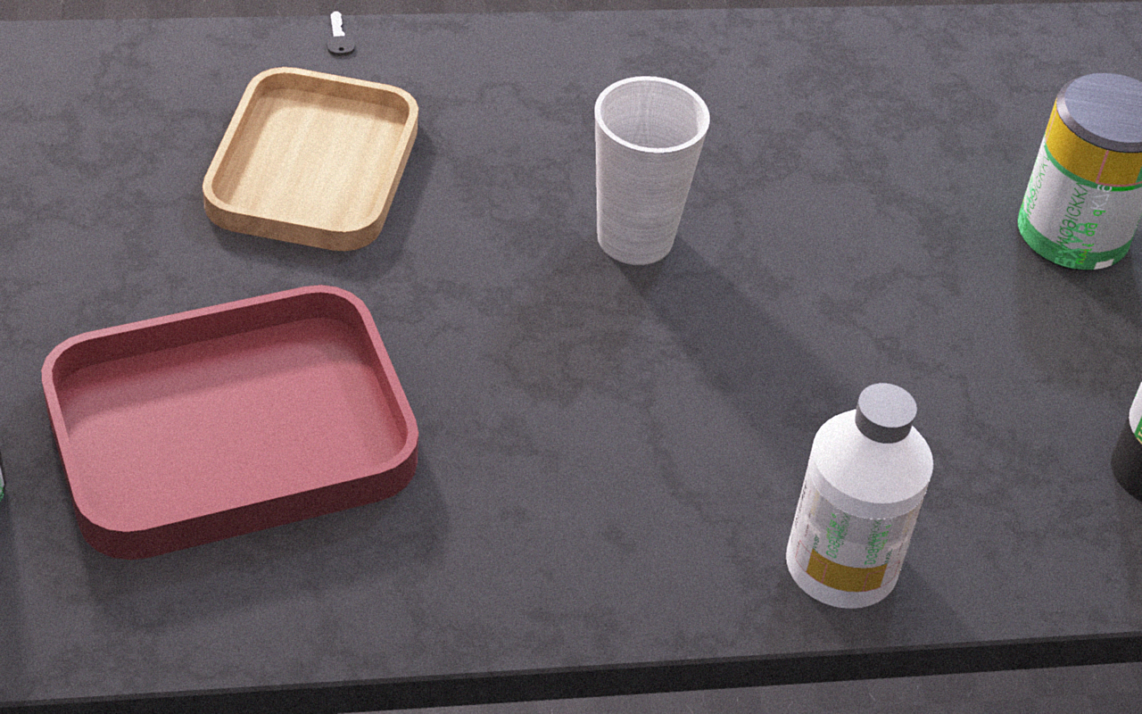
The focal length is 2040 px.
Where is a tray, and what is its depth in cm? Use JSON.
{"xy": [311, 159], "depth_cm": 133.4}
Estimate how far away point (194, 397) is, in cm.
118.8
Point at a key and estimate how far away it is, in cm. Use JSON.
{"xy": [339, 39], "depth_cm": 141.9}
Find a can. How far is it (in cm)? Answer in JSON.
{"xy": [1088, 175], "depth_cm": 126.2}
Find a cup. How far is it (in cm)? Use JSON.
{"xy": [643, 175], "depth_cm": 122.8}
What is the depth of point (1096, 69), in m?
1.466
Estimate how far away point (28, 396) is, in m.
1.183
